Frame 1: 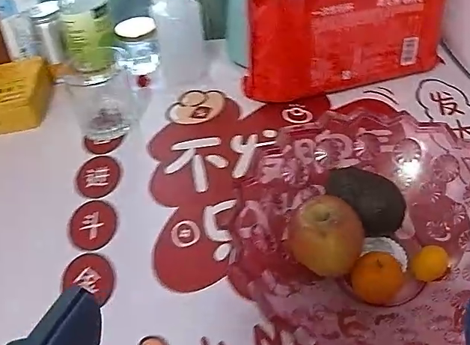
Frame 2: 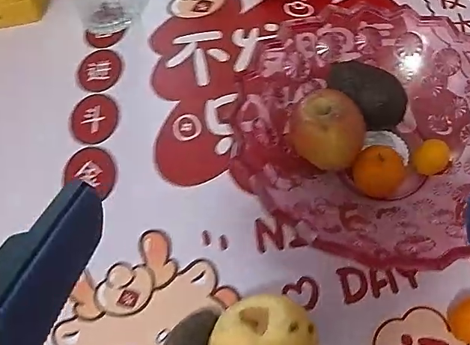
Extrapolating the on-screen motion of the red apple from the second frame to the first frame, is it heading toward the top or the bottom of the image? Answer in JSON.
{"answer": "the bottom"}
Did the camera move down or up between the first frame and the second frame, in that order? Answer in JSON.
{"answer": "down"}
